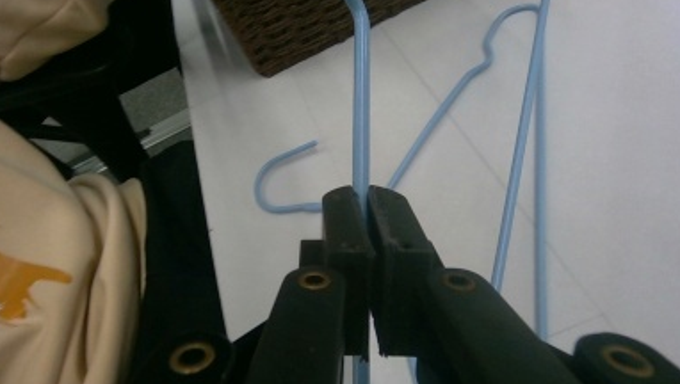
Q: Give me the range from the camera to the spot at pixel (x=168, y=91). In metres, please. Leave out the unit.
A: 1.395
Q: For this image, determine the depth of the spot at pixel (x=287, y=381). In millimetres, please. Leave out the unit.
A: 49
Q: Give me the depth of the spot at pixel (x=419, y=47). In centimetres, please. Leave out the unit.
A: 33.0
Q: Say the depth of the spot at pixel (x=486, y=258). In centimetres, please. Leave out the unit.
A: 22.8
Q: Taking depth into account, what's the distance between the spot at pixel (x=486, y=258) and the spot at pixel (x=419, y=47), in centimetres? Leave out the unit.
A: 19.2
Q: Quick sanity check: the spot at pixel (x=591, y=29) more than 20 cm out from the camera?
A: Yes
